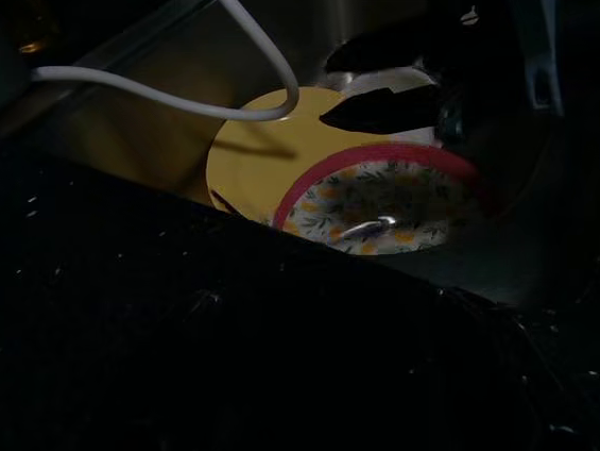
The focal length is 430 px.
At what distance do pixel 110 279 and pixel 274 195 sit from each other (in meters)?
0.332

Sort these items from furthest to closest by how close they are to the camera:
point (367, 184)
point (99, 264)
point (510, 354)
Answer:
1. point (367, 184)
2. point (99, 264)
3. point (510, 354)

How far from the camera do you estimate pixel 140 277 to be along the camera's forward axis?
0.145 m

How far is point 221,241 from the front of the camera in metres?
0.138

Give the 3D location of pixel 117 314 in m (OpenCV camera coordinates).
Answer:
(-0.055, 0.027, 0.129)

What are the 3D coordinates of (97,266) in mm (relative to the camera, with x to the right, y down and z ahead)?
(-76, 15, 159)

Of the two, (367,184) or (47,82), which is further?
(367,184)

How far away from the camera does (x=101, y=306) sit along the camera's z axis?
132mm

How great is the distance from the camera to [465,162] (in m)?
0.428

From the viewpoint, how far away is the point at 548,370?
0.240 feet

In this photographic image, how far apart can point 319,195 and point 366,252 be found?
0.085 meters

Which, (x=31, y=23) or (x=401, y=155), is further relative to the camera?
(x=401, y=155)

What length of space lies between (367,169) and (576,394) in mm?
395

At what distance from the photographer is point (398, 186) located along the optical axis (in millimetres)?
440

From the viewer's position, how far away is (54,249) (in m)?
0.173

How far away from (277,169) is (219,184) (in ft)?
0.225

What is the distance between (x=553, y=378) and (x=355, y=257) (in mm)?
58

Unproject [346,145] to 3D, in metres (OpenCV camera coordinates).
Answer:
(0.054, -0.091, 0.489)

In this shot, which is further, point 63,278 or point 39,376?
point 63,278

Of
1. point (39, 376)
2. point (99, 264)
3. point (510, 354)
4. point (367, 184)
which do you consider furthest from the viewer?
point (367, 184)

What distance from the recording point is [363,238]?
0.417 meters

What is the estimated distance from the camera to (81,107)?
1.183 feet

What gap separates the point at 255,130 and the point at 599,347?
1.441ft
